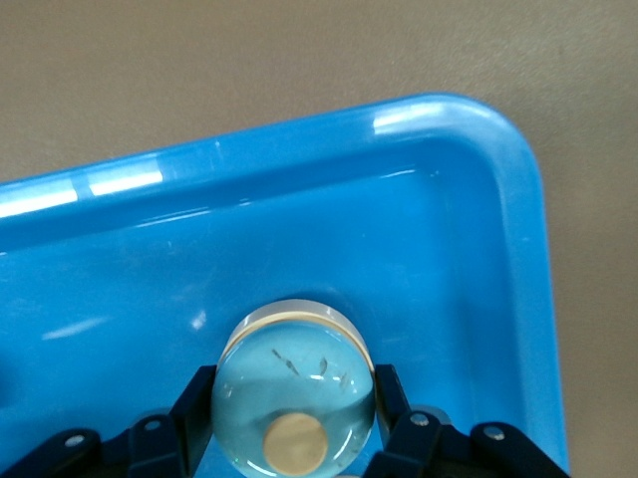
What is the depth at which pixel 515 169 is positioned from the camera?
0.412 feet

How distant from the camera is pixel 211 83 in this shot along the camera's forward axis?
15.2cm

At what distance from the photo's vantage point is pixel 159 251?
16.1 centimetres

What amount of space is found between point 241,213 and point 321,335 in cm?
6.1

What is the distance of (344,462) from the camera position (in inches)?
4.97

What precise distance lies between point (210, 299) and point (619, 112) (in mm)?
183

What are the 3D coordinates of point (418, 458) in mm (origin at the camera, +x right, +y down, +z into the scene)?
(23, 52, 90)

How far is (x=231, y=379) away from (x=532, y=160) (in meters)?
0.121

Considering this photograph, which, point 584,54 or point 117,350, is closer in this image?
point 584,54

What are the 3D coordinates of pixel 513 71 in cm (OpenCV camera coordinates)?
(7.5, -6.6, 14.9)

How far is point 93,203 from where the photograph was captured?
12.6 centimetres

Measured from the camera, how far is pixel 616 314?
0.548ft

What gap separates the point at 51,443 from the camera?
102 mm

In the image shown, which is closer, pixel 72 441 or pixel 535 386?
pixel 72 441

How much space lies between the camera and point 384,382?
0.137 metres

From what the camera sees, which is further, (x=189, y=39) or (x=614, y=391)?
(x=614, y=391)

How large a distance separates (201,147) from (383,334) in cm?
10.5

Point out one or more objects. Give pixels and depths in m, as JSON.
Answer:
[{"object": "tray", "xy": [469, 228], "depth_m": 0.146}, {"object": "blue bell", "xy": [293, 385], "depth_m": 0.120}]
